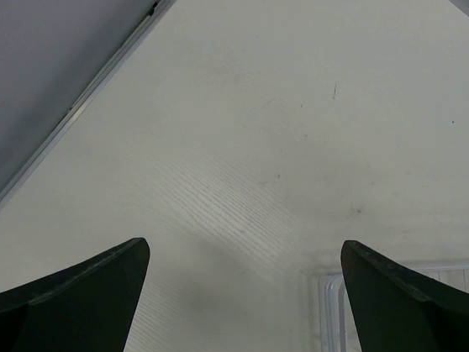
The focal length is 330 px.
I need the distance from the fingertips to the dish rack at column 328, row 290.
Around 215 millimeters to the dish rack at column 328, row 290.
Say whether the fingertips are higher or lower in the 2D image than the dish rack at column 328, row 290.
In the 2D image, the fingertips appear higher than the dish rack at column 328, row 290.
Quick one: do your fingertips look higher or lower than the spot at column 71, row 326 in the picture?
In the picture, the fingertips appear higher than the spot at column 71, row 326.
